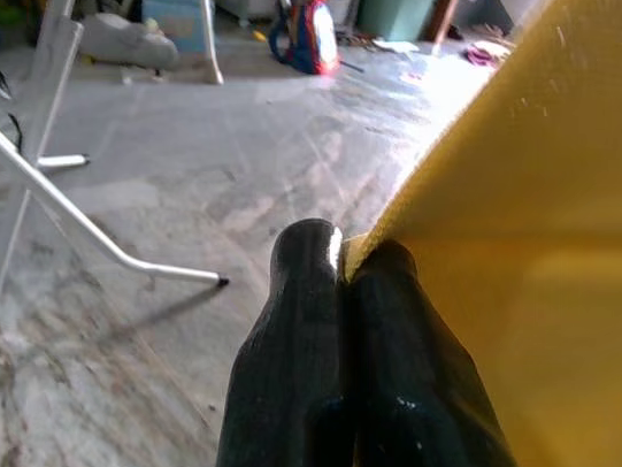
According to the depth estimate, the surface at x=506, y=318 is 0.104 m from the camera.
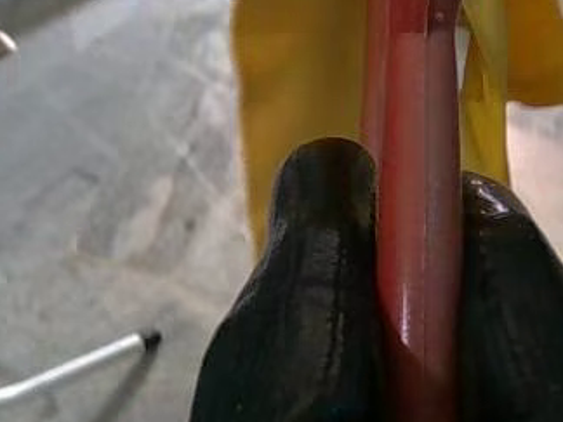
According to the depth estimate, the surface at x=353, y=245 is 0.071 m from the camera.
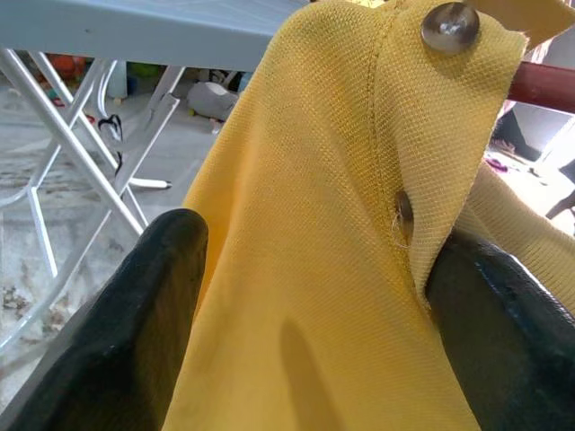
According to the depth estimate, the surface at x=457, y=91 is 0.074 m from the camera.
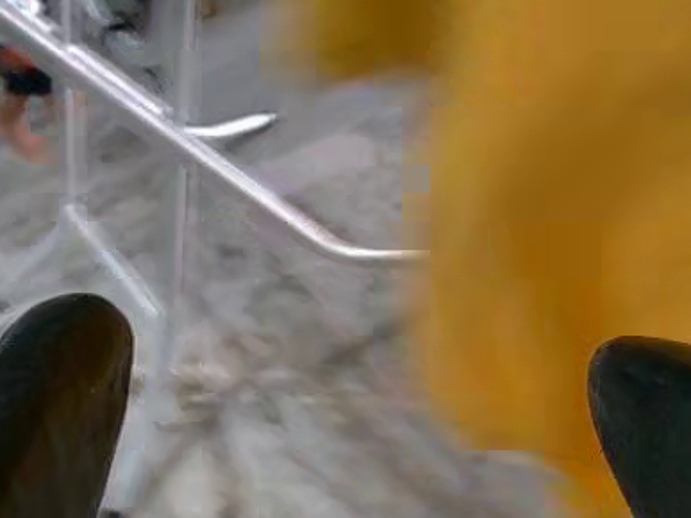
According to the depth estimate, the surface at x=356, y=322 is 0.978 m from the camera.
